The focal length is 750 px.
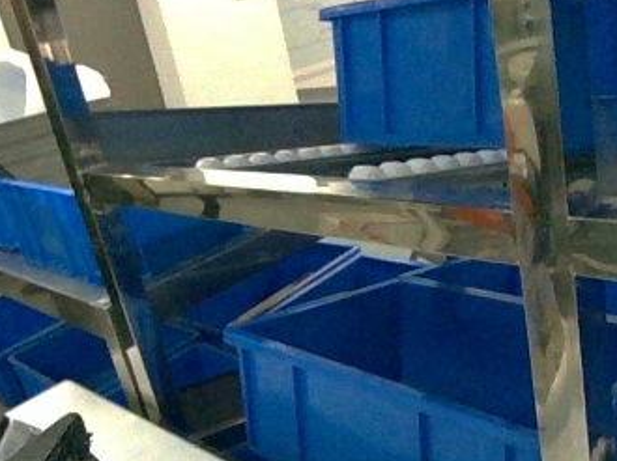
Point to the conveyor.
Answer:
(339, 163)

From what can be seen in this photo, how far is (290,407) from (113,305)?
27.7cm

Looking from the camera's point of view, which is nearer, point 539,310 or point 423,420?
point 539,310

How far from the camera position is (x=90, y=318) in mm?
1091

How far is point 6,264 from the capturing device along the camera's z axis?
134.3cm

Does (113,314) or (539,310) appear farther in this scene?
(113,314)

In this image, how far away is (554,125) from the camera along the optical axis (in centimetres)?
41.2

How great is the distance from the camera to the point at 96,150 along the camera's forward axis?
927mm

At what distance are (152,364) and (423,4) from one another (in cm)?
56.1

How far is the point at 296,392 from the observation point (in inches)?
34.06

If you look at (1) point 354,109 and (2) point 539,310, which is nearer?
(2) point 539,310

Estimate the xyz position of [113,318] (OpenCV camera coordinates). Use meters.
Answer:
(-0.261, 0.119, 1.007)

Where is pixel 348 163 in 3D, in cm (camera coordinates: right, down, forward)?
(4.6, -7.5, 85.2)

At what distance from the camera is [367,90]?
2.890ft

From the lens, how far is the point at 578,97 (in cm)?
41.9

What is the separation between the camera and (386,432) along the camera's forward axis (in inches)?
29.97

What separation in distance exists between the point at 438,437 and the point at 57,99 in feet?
1.89

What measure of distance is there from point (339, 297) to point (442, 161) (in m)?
0.37
